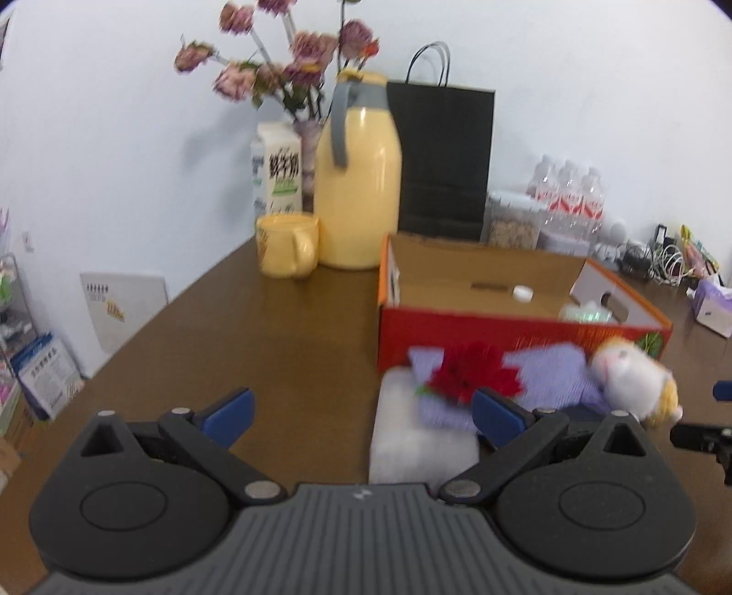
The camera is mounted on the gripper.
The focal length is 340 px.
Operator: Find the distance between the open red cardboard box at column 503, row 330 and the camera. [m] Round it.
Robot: Somewhere near 0.27 m.
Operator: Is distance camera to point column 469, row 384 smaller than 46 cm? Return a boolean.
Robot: True
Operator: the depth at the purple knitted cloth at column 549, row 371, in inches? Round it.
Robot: 9 in from the camera.
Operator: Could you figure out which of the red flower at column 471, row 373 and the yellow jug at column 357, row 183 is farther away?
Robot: The yellow jug, it's more distant.
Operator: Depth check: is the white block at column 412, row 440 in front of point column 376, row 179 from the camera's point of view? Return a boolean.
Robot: True
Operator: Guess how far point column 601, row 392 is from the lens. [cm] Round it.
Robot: About 19 cm from the camera.
